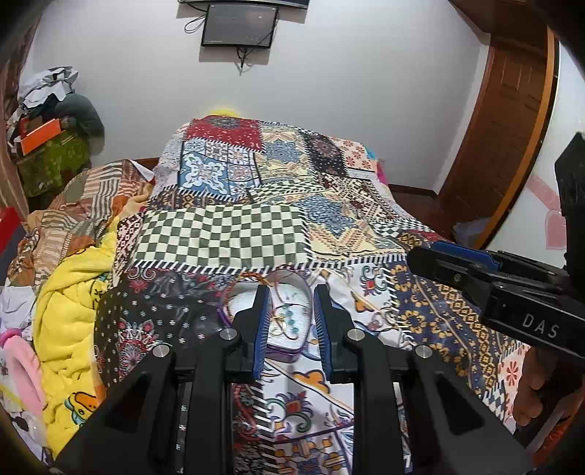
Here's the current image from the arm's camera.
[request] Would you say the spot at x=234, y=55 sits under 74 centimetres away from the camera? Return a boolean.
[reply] False
